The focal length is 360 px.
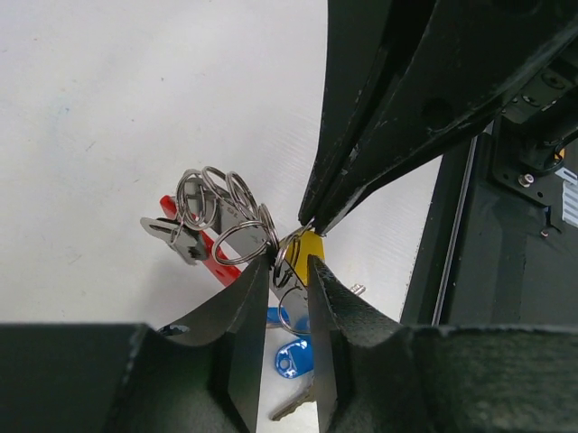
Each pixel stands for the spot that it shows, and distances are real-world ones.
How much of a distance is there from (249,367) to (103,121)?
0.246m

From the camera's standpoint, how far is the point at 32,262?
0.221 m

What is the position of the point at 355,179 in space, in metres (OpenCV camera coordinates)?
(0.021, -0.014, 0.116)

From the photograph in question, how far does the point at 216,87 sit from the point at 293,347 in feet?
0.732

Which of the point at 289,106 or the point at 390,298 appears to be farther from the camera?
the point at 289,106

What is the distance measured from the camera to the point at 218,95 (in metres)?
0.305

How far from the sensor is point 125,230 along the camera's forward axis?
0.243 metres

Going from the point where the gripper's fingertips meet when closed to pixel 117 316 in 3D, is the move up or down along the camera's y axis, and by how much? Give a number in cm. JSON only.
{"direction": "down", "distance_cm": 4.2}

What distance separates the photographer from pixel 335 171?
121 mm

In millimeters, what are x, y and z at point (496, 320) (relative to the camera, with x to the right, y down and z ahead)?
(168, 81, 288)

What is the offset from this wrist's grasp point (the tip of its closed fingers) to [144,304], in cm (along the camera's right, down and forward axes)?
(-9.3, 3.6, 7.9)

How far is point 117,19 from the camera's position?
1.012ft

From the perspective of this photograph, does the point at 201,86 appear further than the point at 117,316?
Yes

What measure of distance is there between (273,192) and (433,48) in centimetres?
21.4

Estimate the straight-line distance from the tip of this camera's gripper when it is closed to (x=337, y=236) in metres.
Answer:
0.139

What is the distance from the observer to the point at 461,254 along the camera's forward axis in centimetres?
30.6

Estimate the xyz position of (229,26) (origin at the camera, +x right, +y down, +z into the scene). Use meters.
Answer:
(-0.058, -0.188, 0.338)

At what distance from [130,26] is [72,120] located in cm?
10.9

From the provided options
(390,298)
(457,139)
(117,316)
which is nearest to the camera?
(457,139)

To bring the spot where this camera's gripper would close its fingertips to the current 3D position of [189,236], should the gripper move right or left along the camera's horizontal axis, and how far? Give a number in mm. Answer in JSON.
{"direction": "left", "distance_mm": 47}

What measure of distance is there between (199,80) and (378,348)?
1.019ft

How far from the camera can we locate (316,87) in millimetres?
336

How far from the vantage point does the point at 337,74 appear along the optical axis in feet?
0.322

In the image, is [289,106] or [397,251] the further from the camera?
[289,106]

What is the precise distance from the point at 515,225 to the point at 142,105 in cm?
34.8

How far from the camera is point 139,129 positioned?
0.899 ft

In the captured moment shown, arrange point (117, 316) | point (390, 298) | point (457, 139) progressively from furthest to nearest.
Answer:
1. point (390, 298)
2. point (117, 316)
3. point (457, 139)
